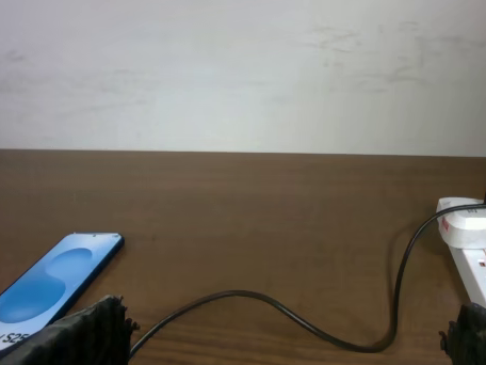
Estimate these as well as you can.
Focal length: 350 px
what depth is the phone at
Approx. 329 millimeters.
The phone is to the right of the end effector, true? Answer yes or no.
No.
